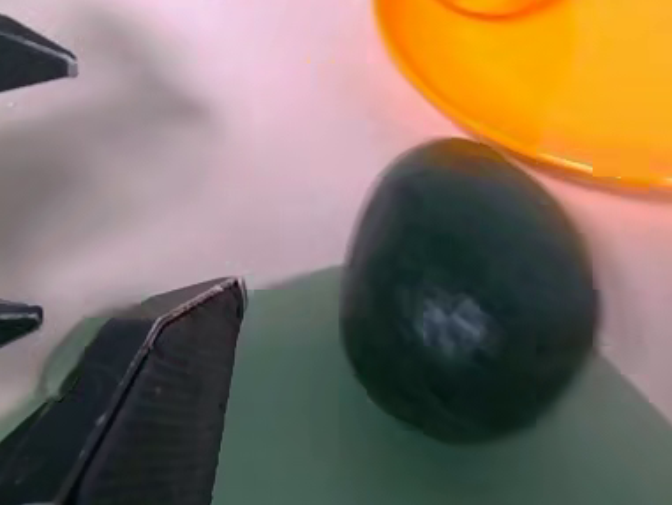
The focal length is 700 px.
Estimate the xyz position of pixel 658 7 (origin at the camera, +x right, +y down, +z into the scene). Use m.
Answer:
(0.124, -0.094, 0.255)

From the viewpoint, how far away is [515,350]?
0.13 m

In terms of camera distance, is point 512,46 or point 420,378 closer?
point 420,378

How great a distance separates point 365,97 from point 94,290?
112 mm

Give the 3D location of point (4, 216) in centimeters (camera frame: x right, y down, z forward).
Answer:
(-10.7, -1.2, 23.9)

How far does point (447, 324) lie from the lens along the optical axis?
0.442 feet

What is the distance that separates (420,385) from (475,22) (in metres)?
0.17

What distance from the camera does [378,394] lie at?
5.87 inches

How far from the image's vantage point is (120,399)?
2.64 inches

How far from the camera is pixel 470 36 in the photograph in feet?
0.84

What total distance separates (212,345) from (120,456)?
0.03 m

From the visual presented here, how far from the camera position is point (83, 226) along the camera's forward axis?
23.2 centimetres

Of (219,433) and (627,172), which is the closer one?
(219,433)

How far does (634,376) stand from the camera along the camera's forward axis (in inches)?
6.67

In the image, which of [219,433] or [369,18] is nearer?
[219,433]

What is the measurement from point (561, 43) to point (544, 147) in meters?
0.06

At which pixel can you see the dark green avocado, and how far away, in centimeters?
(466, 290), 13.6 centimeters

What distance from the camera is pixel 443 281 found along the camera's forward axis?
137 millimetres
